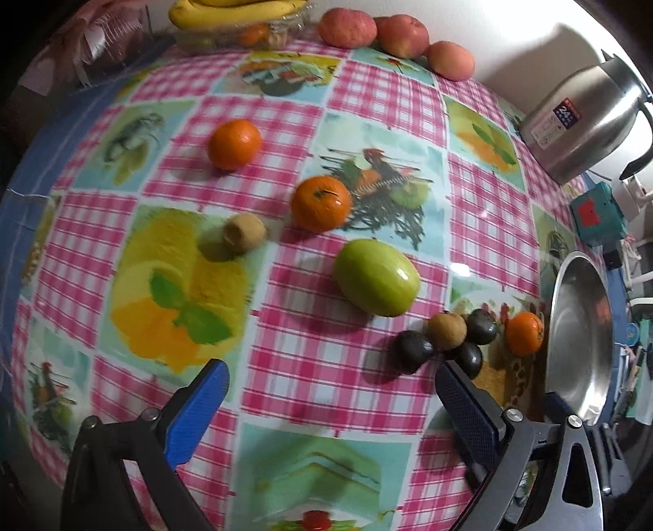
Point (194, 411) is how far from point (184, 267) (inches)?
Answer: ~4.1 inches.
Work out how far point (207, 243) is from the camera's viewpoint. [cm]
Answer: ~15.0 centimetres.
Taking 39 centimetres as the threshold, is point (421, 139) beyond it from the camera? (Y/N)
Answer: N.
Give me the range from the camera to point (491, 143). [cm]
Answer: ~22.0 centimetres.
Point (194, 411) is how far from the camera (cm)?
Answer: ~7.4 centimetres.
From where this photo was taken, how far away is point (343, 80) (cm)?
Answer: ~20.0 centimetres.
